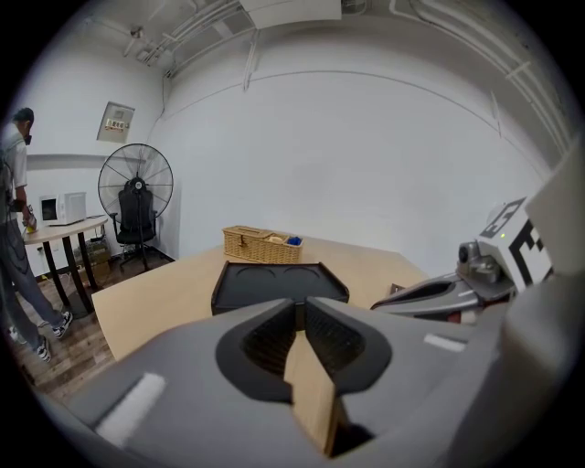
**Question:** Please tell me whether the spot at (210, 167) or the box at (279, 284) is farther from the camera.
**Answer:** the spot at (210, 167)

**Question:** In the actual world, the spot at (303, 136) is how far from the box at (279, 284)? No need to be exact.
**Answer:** about 100 cm

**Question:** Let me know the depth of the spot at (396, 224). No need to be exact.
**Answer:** about 81 cm

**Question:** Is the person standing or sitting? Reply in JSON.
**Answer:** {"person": "standing"}

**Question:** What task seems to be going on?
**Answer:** Unclear; perhaps tabletop handling with a gripper

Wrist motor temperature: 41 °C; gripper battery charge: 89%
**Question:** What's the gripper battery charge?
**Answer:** 89%

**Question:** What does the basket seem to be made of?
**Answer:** Woven wicker

